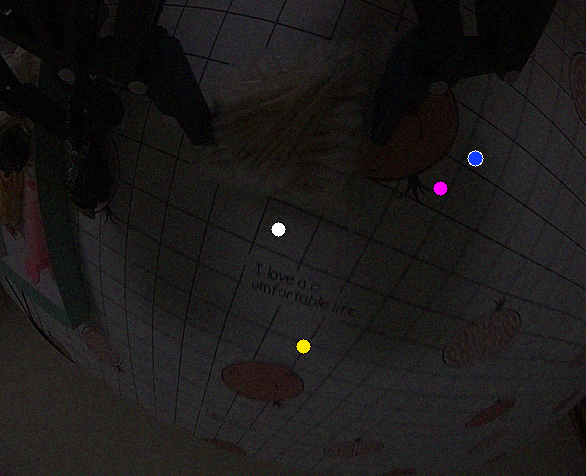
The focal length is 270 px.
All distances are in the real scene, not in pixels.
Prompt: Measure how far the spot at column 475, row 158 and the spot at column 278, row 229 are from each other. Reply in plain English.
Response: The vector from the spot at column 475, row 158 to the spot at column 278, row 229 has a length of 4.6 inches.

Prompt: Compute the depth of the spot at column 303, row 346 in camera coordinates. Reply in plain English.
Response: Measured from the camera, the spot at column 303, row 346 is 7.1 inches away.

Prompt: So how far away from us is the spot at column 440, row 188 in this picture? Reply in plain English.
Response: The z-distance from the camera to the spot at column 440, row 188 is 4.9 inches.

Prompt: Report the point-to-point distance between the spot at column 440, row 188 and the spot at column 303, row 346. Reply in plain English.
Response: The vector from the spot at column 440, row 188 to the spot at column 303, row 346 has a length of 5.3 inches.

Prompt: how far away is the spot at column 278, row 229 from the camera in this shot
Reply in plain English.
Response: Looking through the camera, the spot at column 278, row 229 is about 5.8 inches away.

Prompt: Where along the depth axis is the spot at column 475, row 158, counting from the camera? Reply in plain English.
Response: From the viewpoint of this photo, the spot at column 475, row 158 is 4.5 inches away.

